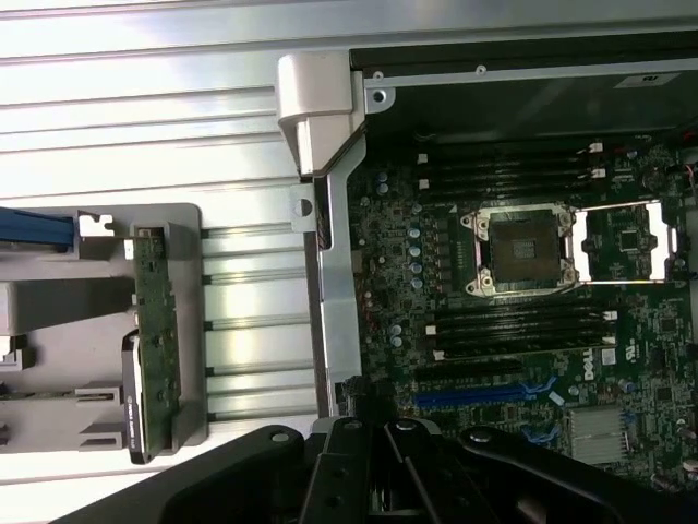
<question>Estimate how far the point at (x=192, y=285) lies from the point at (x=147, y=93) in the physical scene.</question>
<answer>17.1 cm</answer>
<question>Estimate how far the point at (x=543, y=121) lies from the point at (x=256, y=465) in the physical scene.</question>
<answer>30.2 cm</answer>
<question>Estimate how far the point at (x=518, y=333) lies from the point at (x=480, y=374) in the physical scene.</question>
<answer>4.7 cm</answer>
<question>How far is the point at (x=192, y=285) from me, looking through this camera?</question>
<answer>36.5 cm</answer>
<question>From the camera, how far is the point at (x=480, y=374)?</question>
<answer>35.3 cm</answer>
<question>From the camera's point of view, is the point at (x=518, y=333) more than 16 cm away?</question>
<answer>yes</answer>
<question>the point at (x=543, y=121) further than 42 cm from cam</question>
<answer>no</answer>
